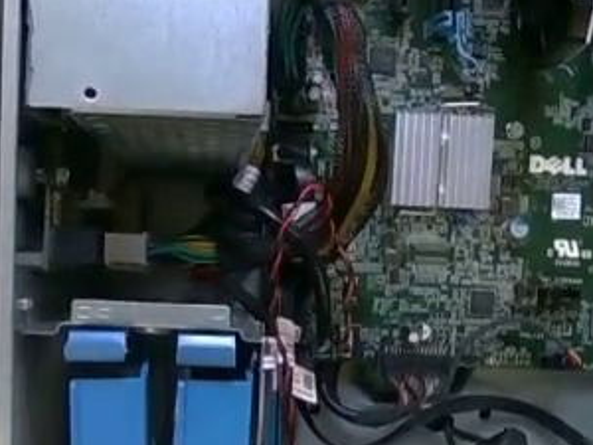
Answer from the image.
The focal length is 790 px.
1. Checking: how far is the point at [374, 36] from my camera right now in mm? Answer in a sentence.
The estimated depth of the point at [374, 36] from the camera is 360 millimetres.
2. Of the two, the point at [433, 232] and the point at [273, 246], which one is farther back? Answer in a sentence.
From the camera's viewpoint, the farther of the point at [433, 232] and the point at [273, 246] is the point at [433, 232].
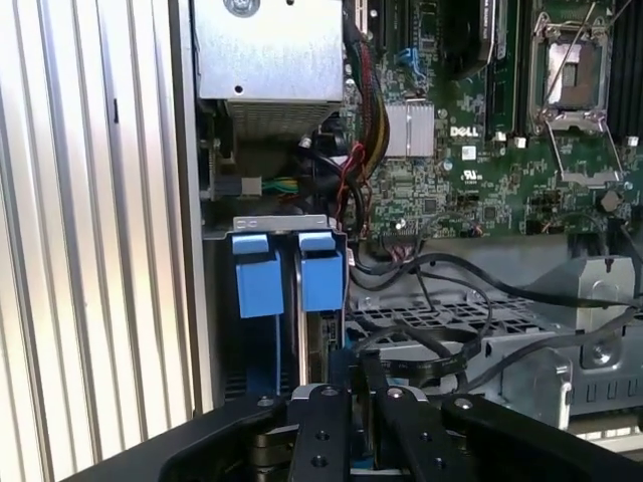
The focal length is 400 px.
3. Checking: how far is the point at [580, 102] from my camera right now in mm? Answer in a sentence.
The estimated depth of the point at [580, 102] from the camera is 355 millimetres.
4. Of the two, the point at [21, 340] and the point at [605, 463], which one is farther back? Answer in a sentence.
From the camera's viewpoint, the farther of the point at [21, 340] and the point at [605, 463] is the point at [21, 340].
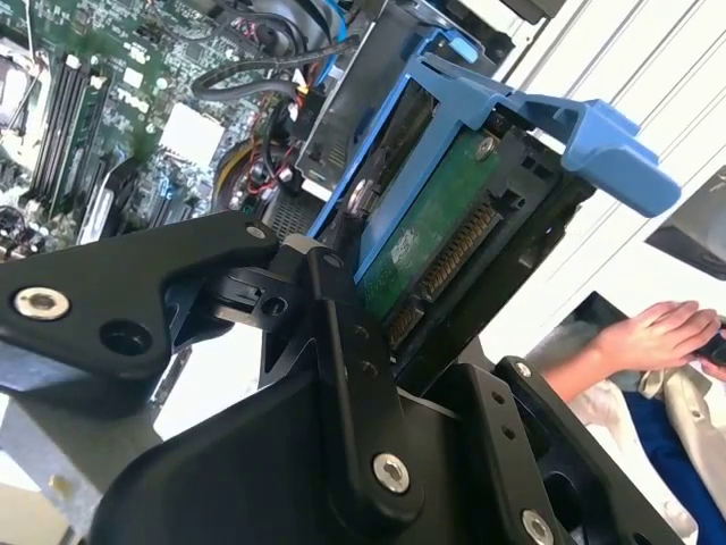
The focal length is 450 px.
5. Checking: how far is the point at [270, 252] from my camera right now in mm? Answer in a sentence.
The estimated depth of the point at [270, 252] from the camera is 108 millimetres.
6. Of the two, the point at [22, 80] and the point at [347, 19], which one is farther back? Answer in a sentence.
From the camera's viewpoint, the farther of the point at [22, 80] and the point at [347, 19] is the point at [22, 80].
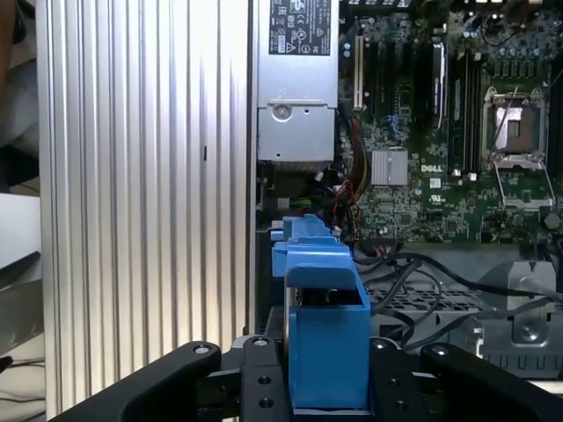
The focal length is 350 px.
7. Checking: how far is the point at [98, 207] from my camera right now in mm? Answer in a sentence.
The estimated depth of the point at [98, 207] from the camera is 453 millimetres.
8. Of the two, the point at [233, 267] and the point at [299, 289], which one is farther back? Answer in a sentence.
From the camera's viewpoint, the farther of the point at [233, 267] and the point at [299, 289] is the point at [233, 267].
